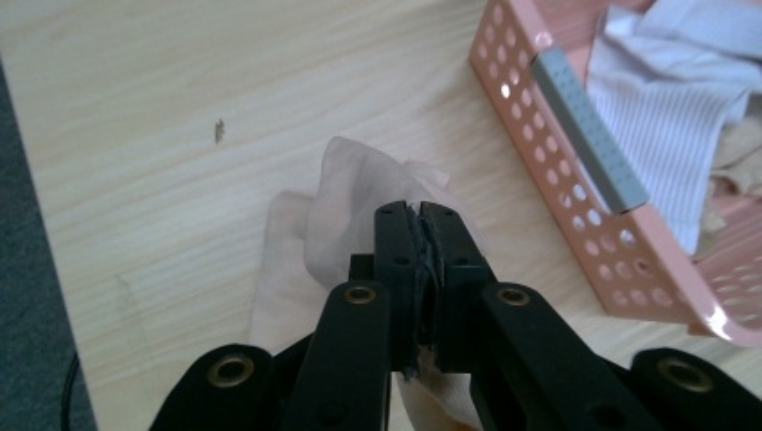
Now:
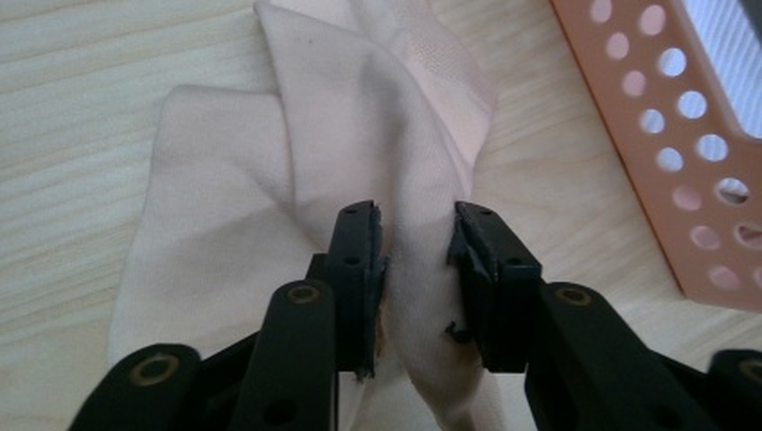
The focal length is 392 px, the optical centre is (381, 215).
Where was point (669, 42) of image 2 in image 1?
[562, 156]
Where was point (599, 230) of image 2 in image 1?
[544, 270]
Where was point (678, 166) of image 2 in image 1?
[583, 227]
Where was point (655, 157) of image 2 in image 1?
[571, 221]
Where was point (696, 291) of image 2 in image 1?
[617, 309]
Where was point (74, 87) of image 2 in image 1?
[217, 196]
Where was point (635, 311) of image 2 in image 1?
[573, 324]
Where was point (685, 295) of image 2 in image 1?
[609, 313]
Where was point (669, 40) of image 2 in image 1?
[561, 155]
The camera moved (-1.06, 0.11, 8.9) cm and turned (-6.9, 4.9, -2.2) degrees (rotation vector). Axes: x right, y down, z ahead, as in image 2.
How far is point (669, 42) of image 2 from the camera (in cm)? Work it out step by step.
Same point in image 1: (562, 156)
Lens distortion: small
Without the rotation = (562, 156) rotated by (6.9, -4.9, 2.2) degrees = (530, 116)
Parallax in x = 530 − 669 = -139 px
Pixels from centre = 530 − 381 = 149 px
Depth = (focal length × move right − pixels from centre × move ahead) / parallax = (392 × (-1.06) − 149 × 8.9) / (-139) = (-415.52 − 1326.1) / (-139) = -1741.62 / (-139) = 12.5 cm
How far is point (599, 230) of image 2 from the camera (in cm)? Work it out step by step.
Same point in image 1: (544, 270)
Lens distortion: small
Without the rotation = (544, 270) rotated by (6.9, -4.9, 2.2) degrees = (503, 227)
Parallax in x = 503 − 599 = -96 px
Pixels from centre = 503 − 381 = 122 px
Depth = (focal length × move right − pixels from centre × move ahead) / parallax = (392 × (-1.06) − 122 × 8.9) / (-96) = (-415.52 − 1085.8) / (-96) = -1501.32 / (-96) = 15.6 cm
